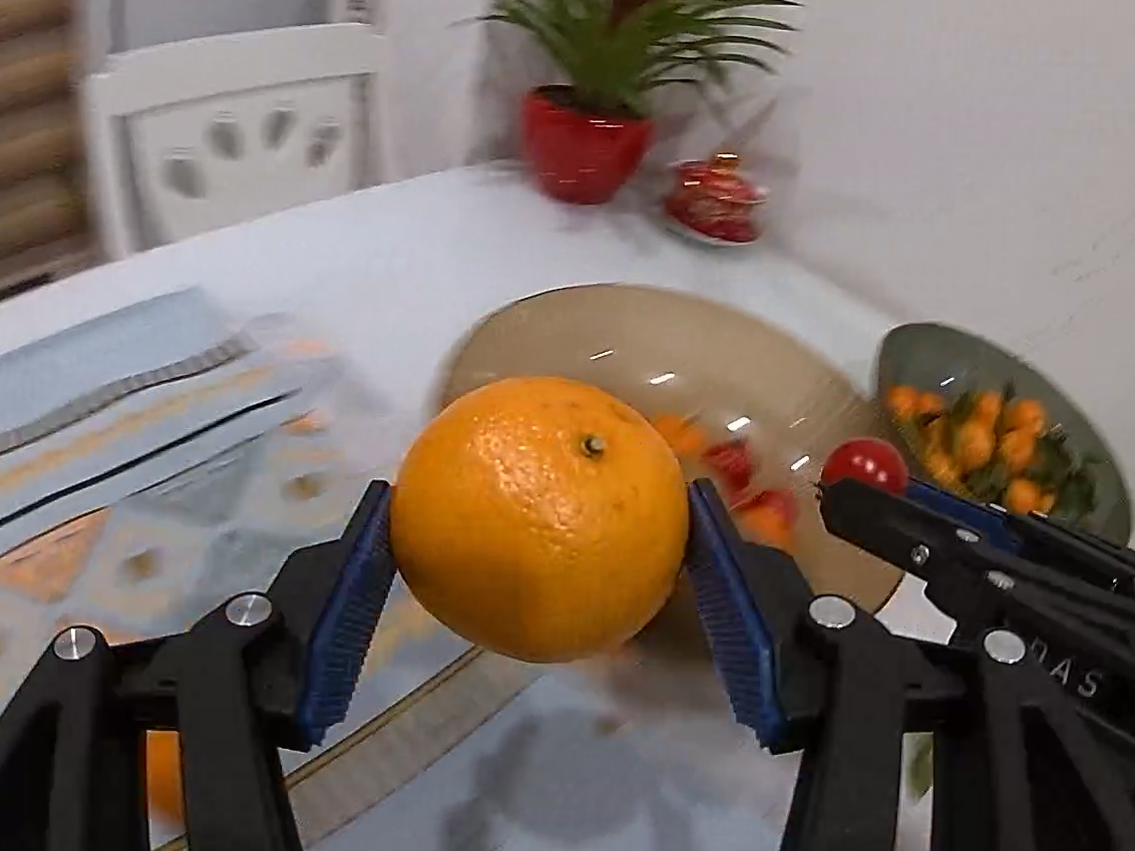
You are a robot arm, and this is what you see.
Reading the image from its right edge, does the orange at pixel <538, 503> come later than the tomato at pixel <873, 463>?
yes

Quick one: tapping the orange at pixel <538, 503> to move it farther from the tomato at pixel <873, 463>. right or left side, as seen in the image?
right

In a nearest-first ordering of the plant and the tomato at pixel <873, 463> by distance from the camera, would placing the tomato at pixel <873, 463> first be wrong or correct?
correct

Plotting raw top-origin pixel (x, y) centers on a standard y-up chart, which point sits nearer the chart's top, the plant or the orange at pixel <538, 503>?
the orange

